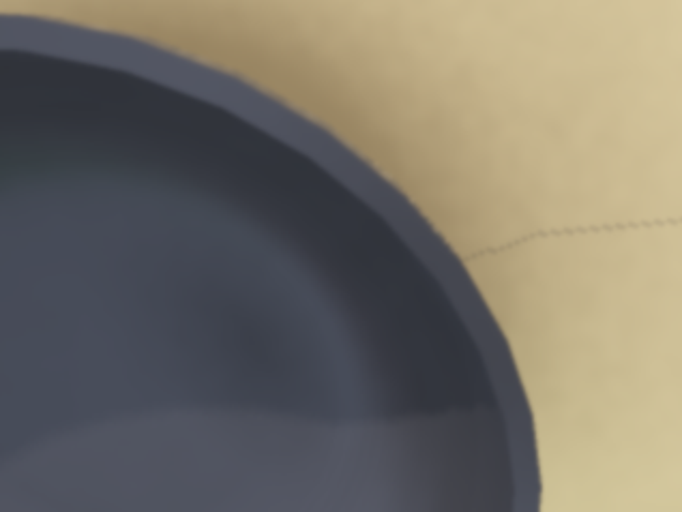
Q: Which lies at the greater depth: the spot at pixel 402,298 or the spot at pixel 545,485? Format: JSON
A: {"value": "spot at pixel 545,485"}
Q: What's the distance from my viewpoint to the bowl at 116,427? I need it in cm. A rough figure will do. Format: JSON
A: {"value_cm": 14}
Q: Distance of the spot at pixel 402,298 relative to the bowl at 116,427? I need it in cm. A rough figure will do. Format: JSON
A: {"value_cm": 4}
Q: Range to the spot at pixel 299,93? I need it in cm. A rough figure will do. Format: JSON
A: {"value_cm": 12}
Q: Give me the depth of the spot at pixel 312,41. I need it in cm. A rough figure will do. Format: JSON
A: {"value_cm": 12}
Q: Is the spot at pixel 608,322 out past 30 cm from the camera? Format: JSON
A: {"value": false}
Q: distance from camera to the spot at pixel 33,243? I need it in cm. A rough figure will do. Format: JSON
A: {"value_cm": 13}
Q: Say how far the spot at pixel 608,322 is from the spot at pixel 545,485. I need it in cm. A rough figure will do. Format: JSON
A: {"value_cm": 3}
